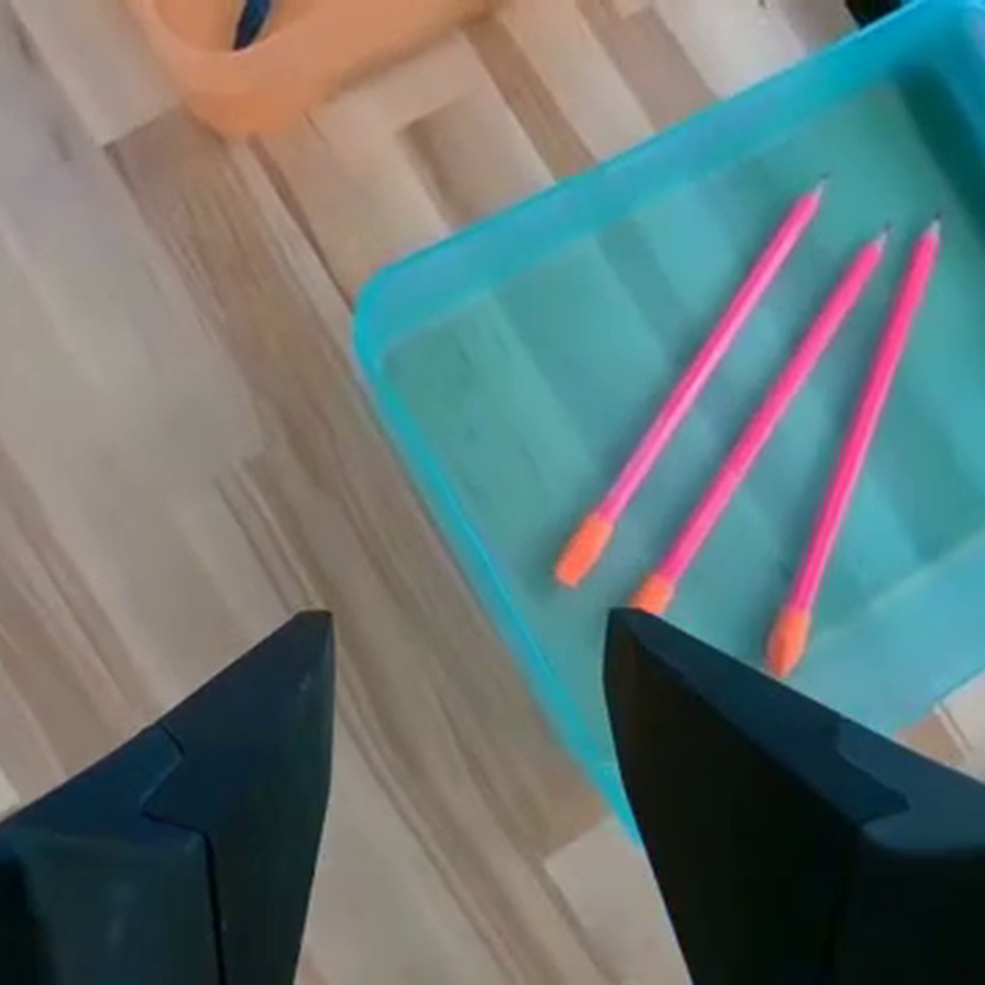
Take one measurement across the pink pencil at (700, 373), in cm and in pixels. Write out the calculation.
Actual size ≈ 17.9 cm
Endpoints: (562, 582), (823, 190)
Apparent size = √((823 - 562)² + (582 - 190)²) = 471 px
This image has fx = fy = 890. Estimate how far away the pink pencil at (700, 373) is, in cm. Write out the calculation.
Distance = focal length × actual size / apparent size = 890 × 17.9 / 471 = 33.8 cm
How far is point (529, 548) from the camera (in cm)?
31.2
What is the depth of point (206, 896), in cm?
5.7
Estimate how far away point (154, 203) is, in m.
0.30
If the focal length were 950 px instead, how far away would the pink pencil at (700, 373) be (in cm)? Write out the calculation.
Distance = focal length × actual size / apparent size = 950 × 17.9 / 471 = 36.1 cm
